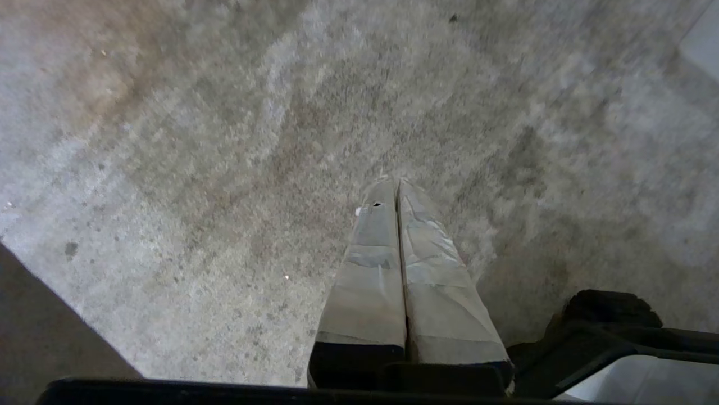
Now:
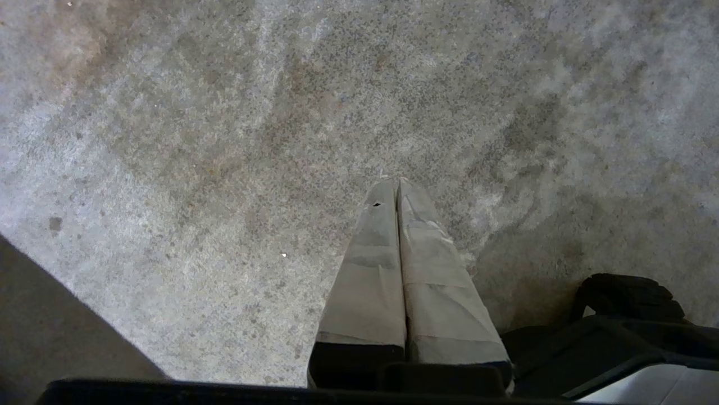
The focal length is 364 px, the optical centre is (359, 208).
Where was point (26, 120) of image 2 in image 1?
[55, 153]
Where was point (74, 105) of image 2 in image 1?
[99, 139]
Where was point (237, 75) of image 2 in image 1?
[248, 112]
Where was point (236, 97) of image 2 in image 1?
[246, 131]
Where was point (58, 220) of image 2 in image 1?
[74, 245]
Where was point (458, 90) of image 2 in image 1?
[445, 124]
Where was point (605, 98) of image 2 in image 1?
[575, 130]
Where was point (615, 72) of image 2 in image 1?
[582, 108]
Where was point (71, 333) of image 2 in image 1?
[75, 358]
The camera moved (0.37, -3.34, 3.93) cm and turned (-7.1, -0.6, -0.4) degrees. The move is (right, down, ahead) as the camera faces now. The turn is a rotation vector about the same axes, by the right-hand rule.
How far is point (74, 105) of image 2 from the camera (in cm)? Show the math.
Match in image 1: (99, 139)
Lens distortion: small
Corrected for the turn = (99, 139) rotated by (7.1, 0.6, 0.4) degrees = (97, 90)
Parallax in x = 97 - 74 = 23 px
Pixels from centre = 97 - 359 = -262 px
Depth = (focal length * move right - pixels from centre * move ahead) / parallax = (364 * 0.37 - (-262) * 3.93) / 23 = (134.68 - (-1029.66)) / 23 = 1164.34 / 23 = 50.6 cm
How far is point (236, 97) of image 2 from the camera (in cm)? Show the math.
Match in image 1: (246, 131)
Lens distortion: small
Corrected for the turn = (246, 131) rotated by (7.1, 0.6, 0.4) degrees = (247, 82)
Parallax in y = 82 - 97 = -15 px
Pixels from centre = 82 - 208 = -126 px
Depth = (focal length * move down - pixels from centre * move ahead) / parallax = (364 * (-3.34) - (-126) * 3.93) / (-15) = (-1215.76 - (-495.18)) / (-15) = -720.58 / (-15) = 48.0 cm
